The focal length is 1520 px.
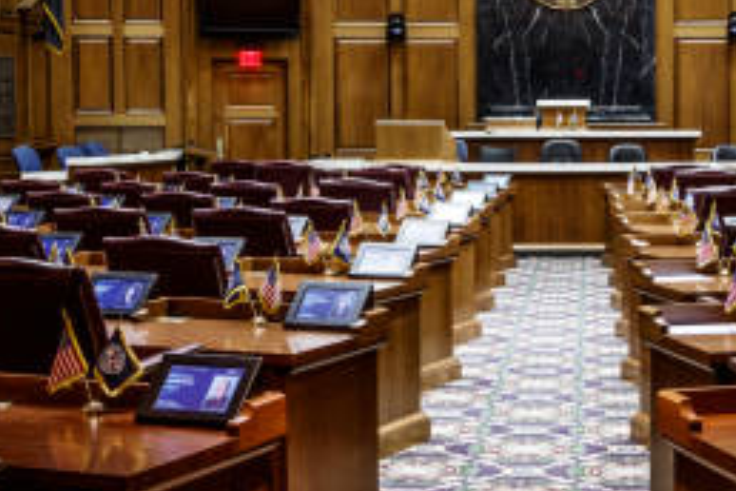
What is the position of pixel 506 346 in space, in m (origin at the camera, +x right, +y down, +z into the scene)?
(0.97, 0.71, 10.65)

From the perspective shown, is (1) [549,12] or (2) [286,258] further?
(1) [549,12]

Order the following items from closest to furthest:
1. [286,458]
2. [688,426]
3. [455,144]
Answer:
[688,426] → [286,458] → [455,144]

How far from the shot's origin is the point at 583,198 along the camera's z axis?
56.5 feet

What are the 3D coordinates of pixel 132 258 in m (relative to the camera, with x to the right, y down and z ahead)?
(-0.91, 0.05, 6.10)

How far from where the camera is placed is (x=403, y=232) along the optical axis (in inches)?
322

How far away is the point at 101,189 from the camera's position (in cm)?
1175

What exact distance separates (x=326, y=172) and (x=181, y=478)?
12.0 metres

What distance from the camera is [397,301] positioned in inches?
270

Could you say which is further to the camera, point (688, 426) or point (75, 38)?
point (75, 38)

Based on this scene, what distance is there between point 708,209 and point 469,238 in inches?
101

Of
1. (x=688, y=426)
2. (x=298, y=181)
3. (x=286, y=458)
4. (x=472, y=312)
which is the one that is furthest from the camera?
(x=298, y=181)

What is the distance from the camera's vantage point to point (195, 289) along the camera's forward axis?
19.9 ft

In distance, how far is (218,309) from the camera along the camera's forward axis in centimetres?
575

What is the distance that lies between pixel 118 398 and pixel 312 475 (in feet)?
5.13

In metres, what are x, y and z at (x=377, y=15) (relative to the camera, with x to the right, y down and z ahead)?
(0.16, -3.40, 22.73)

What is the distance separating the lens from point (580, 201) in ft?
56.5

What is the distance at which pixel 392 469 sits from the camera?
6.99 m

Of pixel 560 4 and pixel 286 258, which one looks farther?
pixel 560 4

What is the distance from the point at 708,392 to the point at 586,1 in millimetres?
18788

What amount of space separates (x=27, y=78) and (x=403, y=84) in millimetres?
5263

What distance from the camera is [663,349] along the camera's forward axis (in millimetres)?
5131

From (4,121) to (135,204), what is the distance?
11160mm
